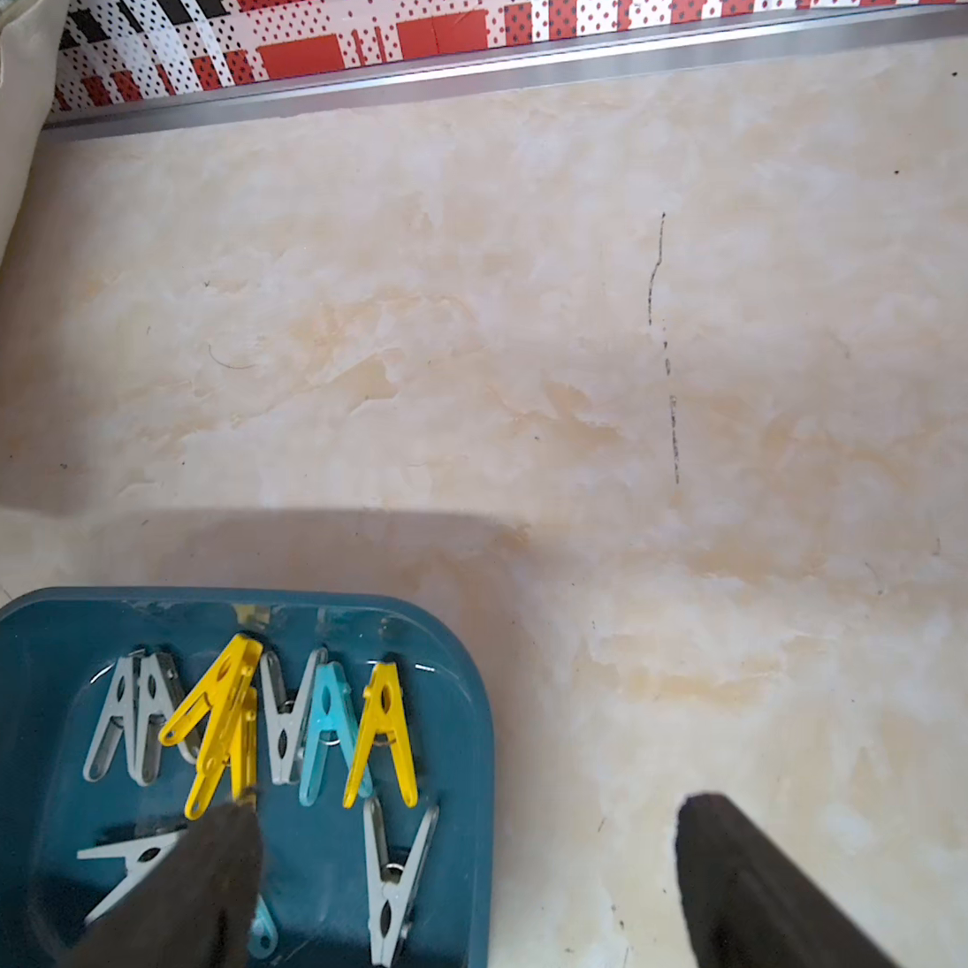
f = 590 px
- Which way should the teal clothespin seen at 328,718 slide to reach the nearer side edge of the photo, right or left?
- left
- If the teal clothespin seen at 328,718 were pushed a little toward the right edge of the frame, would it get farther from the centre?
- no
